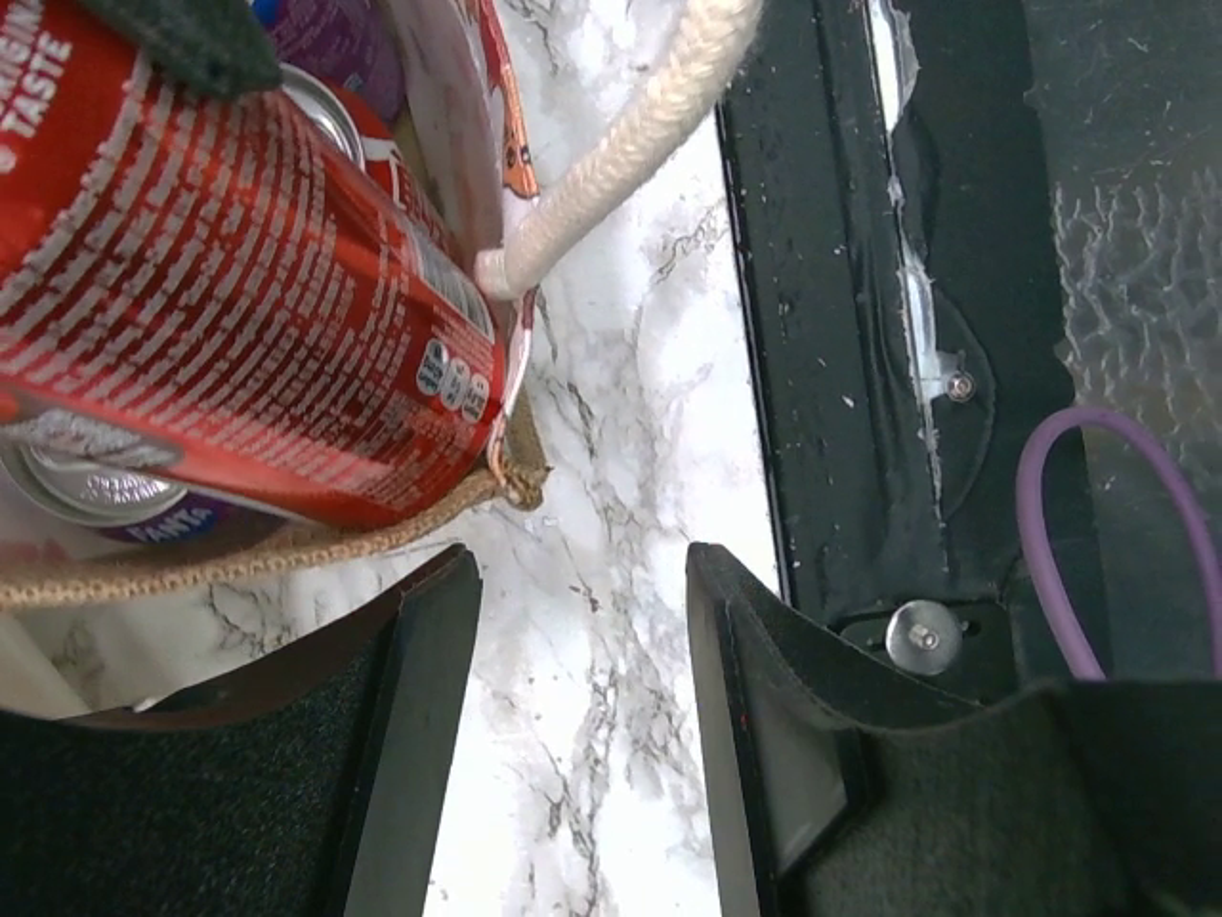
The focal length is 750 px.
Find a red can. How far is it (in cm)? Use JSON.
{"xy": [218, 297], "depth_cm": 8.9}
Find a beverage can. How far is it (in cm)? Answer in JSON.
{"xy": [340, 39], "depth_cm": 21.9}
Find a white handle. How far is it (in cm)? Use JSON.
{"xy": [715, 33], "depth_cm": 9.1}
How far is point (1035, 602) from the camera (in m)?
0.30
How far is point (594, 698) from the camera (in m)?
0.29
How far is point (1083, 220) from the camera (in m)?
0.30
